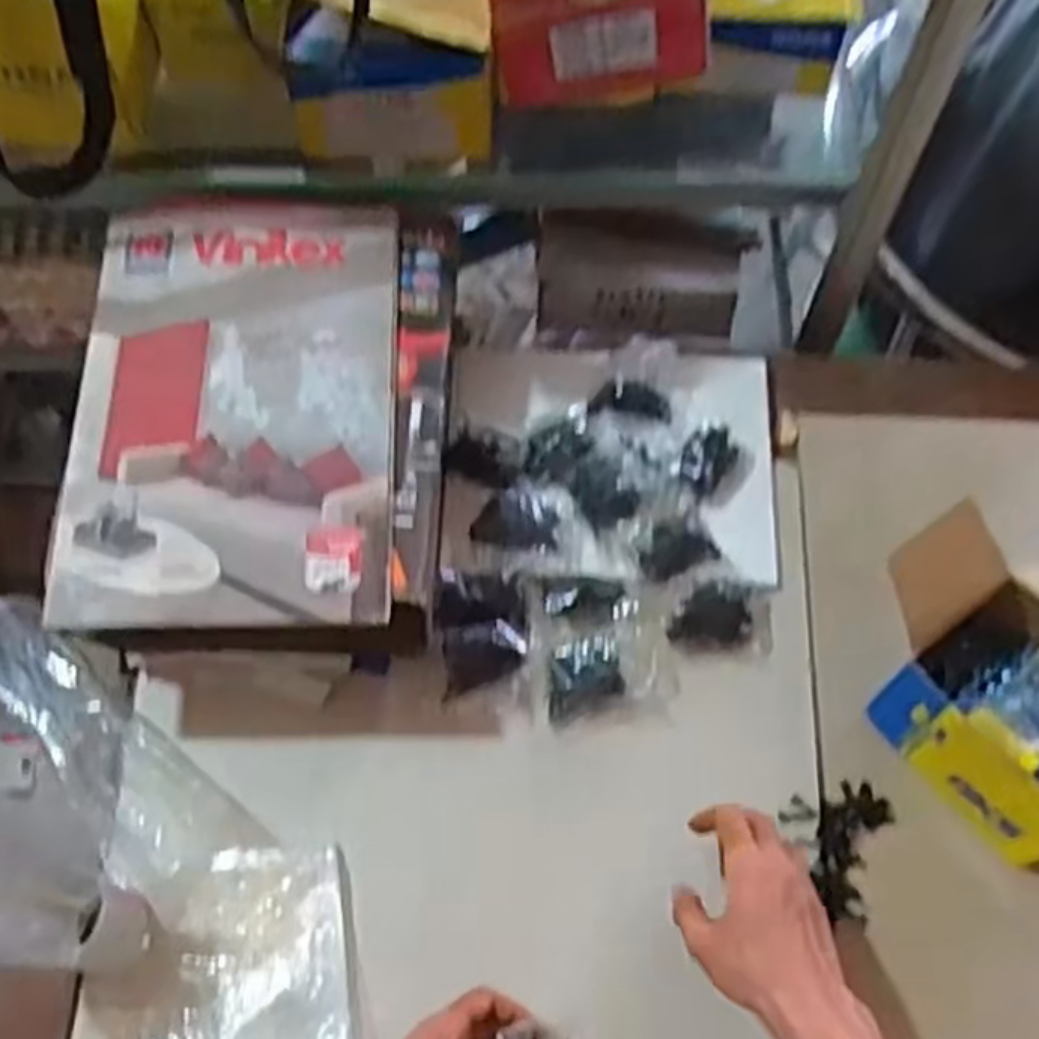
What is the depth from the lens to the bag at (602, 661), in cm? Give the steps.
Edge pixels: (573, 578), (573, 724)
Physical span across the view ~ 10.2 cm
Span in the image = 724 - 578 = 146 px
Focal length ~ 1070 px
Depth = focal length * physical span / span in the image = 1070 * 10.2 / 146 = 74.8 cm
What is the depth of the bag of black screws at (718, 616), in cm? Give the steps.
Edge pixels: (669, 621), (770, 621)
Physical span across the view ~ 7.1 cm
Span in the image = 770 - 669 = 101 px
Depth = focal length * physical span / span in the image = 1070 * 7.1 / 101 = 75.2 cm
